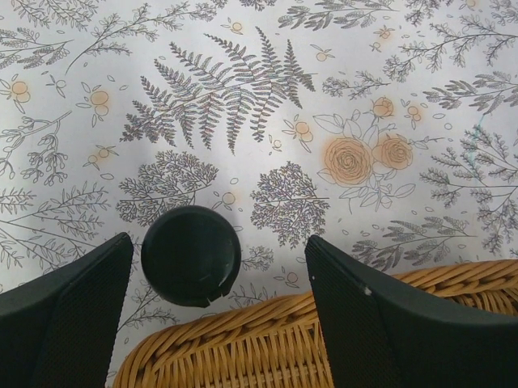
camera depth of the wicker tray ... 22.8cm
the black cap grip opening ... 4.0cm
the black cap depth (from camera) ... 14.0cm
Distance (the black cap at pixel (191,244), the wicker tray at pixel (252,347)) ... 12.3cm
